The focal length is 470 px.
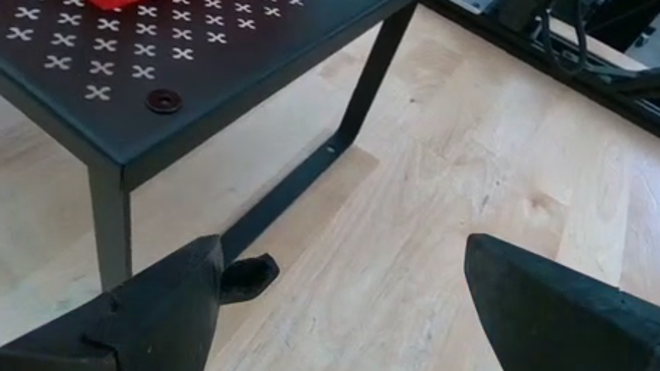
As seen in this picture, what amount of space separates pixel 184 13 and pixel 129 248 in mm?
80

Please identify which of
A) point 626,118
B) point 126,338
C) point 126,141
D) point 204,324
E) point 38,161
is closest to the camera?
point 126,338

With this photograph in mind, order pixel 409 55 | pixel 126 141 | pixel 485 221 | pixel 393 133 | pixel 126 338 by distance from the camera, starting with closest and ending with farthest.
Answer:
pixel 126 338 → pixel 126 141 → pixel 485 221 → pixel 393 133 → pixel 409 55

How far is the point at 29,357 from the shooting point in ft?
0.14

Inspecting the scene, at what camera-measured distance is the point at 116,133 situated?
0.11 m

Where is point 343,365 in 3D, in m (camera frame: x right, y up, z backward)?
(0.006, -0.091, -0.237)

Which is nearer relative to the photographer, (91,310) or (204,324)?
(91,310)

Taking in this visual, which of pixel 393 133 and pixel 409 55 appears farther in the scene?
pixel 409 55

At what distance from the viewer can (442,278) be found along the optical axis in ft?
0.96

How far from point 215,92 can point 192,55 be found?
18 mm

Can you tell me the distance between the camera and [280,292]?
0.25 metres

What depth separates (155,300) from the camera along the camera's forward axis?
0.07m

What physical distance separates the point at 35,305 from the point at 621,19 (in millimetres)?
960

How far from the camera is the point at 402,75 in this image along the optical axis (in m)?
0.43

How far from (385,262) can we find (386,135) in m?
0.12

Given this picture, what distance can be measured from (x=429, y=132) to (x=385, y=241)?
12.9 centimetres

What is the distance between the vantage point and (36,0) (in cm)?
13.4

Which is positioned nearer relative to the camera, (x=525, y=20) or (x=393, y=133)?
(x=393, y=133)

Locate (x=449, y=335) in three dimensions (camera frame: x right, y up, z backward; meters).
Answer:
(0.067, -0.084, -0.268)

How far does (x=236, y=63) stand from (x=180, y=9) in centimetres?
3.3

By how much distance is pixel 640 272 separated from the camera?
0.35 metres

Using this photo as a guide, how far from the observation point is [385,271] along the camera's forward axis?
282mm

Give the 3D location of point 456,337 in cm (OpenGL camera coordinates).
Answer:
(7.1, -8.5, -26.9)
